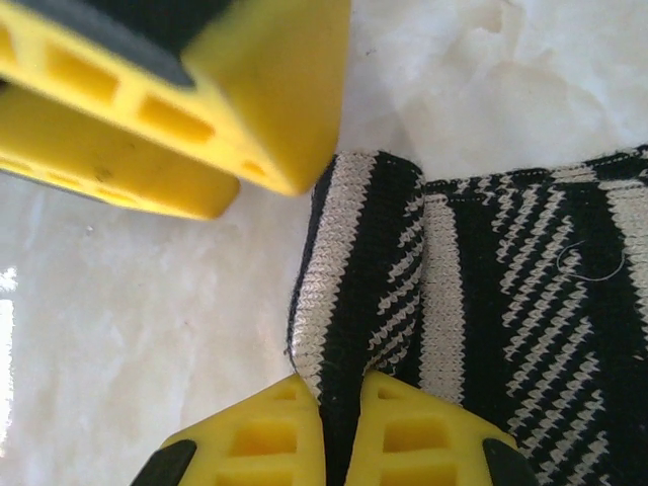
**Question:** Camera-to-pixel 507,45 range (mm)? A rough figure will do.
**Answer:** The camera is 125 mm from pixel 507,45.

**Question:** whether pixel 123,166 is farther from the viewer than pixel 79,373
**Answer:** No.

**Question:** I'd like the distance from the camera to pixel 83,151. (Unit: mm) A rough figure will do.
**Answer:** 93 mm or so.

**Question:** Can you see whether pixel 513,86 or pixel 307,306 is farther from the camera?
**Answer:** Pixel 513,86 sits farther back.

